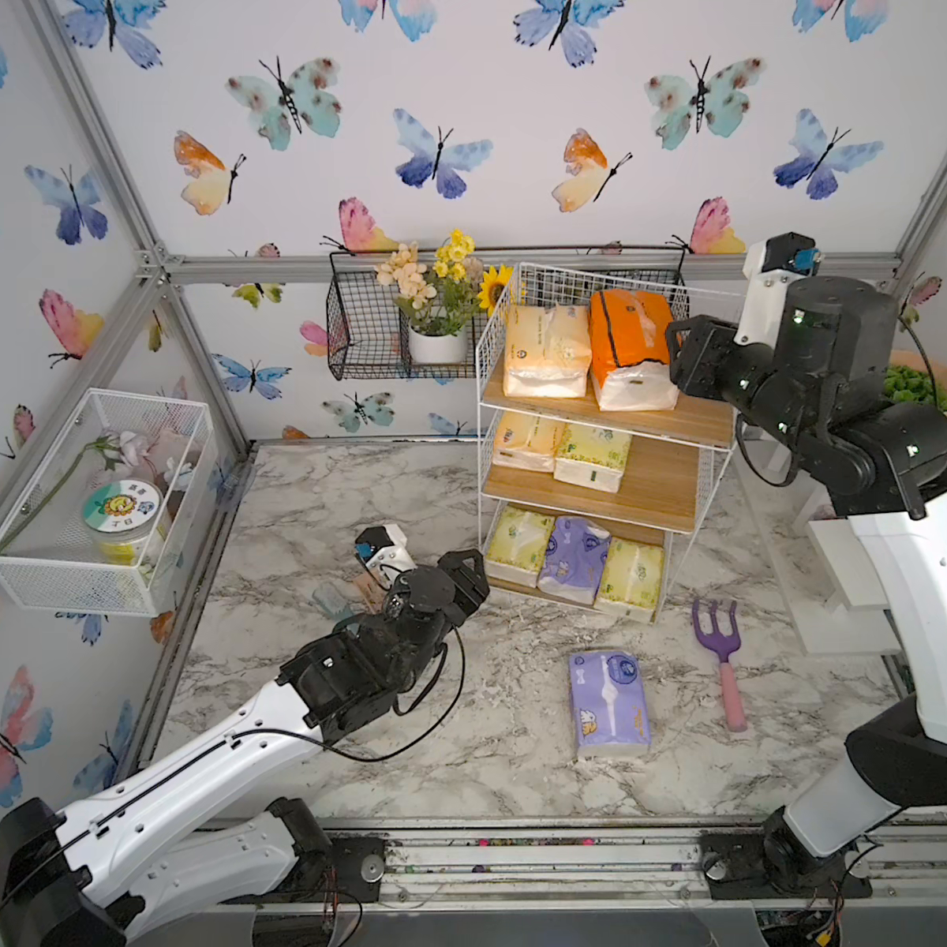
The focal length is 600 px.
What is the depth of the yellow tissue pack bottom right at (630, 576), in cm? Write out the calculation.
Edge pixels: (600, 569), (661, 584)
Actual span ≈ 10.1 cm
Span in the image = √((661 − 600)² + (584 − 569)²) = 63 px
Distance from the camera = focal length × actual span / span in the image = 600 × 10.1 / 63 = 96.2 cm
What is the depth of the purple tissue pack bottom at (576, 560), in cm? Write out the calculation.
Edge pixels: (545, 552), (607, 569)
Actual span ≈ 10.6 cm
Span in the image = √((607 − 545)² + (569 − 552)²) = 64 px
Distance from the camera = focal length × actual span / span in the image = 600 × 10.6 / 64 = 99.4 cm
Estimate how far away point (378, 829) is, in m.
0.795
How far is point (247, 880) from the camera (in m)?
0.587
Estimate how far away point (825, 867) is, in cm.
68.9
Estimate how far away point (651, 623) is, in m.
0.965
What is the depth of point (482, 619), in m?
0.984
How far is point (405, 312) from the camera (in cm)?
88.4
